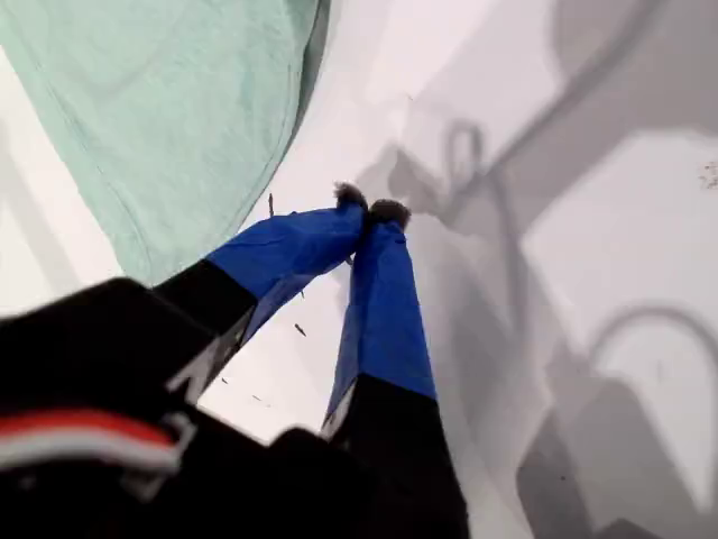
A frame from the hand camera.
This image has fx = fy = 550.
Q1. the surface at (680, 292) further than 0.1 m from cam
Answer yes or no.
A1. yes

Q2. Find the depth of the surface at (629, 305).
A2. 14.0 cm, roughly.

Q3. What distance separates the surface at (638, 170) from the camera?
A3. It's 12.9 cm away.

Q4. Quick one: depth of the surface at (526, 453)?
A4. I'd say 17.4 cm.

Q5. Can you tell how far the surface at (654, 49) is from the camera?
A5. Approximately 12.0 cm.

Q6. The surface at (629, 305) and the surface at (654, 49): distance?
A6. Close to 6.0 cm.

